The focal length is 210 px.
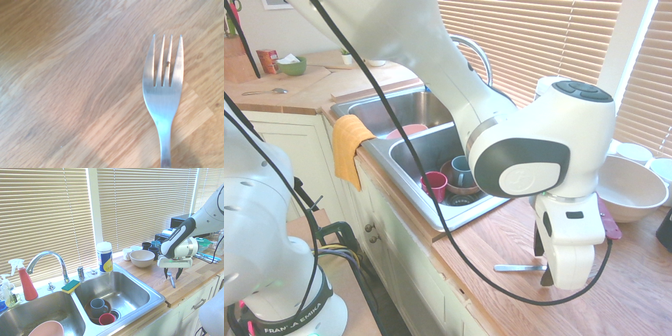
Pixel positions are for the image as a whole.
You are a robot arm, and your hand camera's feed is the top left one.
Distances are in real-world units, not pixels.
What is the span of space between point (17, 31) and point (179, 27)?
0.119m

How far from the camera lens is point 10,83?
15.2cm

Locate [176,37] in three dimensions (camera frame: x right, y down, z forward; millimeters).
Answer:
(47, -33, 157)

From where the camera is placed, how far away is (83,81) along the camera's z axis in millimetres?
153

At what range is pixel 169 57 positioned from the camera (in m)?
0.155

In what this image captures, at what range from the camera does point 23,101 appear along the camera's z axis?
0.151 metres

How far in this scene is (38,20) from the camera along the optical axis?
15.8cm

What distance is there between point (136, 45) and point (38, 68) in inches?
2.86

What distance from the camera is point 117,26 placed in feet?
0.519

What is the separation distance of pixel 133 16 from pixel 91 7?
32 mm

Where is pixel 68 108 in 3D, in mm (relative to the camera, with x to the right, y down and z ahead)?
(-31, 19, 150)

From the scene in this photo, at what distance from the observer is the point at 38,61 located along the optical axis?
0.506 ft

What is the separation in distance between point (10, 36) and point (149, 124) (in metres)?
0.119

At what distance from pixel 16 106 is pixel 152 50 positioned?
0.342ft

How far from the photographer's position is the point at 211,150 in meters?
0.148

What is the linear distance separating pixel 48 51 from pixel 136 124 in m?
0.082

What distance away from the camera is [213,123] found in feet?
0.492

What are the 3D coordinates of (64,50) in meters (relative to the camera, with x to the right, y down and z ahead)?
(-0.035, -0.023, 0.155)
